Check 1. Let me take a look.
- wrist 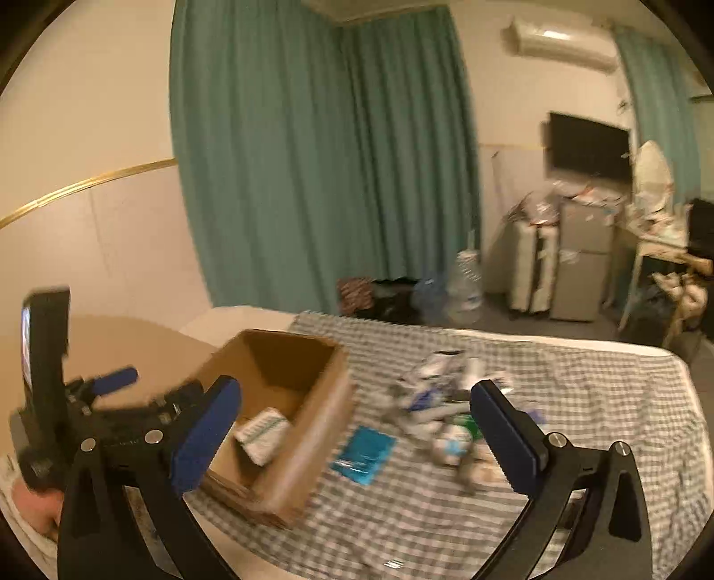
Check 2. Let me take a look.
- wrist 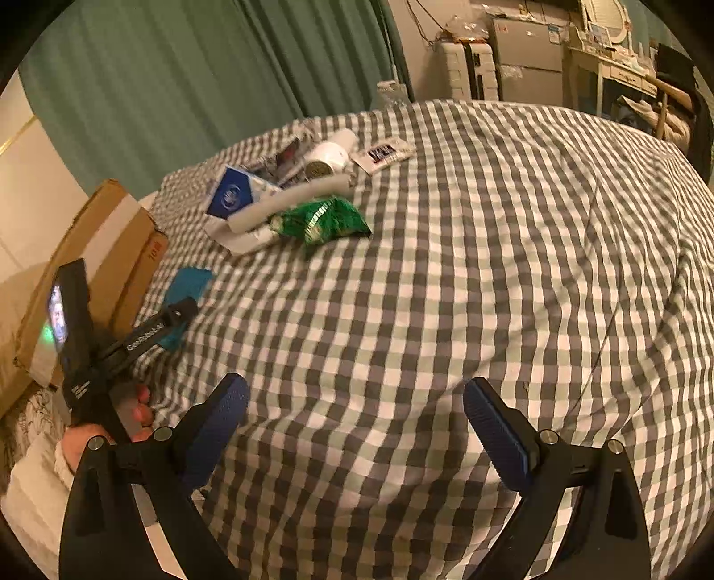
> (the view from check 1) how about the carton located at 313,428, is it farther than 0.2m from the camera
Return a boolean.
true
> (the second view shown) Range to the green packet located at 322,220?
approximately 0.20m
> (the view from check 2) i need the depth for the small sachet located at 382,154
approximately 0.28m
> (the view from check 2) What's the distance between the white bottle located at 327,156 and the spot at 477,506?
approximately 0.30m
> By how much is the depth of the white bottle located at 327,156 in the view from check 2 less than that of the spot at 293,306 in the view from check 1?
1.18m
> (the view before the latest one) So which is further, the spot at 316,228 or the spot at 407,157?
the spot at 407,157
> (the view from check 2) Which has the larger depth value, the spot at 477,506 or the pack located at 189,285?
the pack located at 189,285
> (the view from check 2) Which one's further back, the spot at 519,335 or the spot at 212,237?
the spot at 212,237
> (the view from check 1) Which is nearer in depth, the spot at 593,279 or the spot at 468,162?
the spot at 593,279
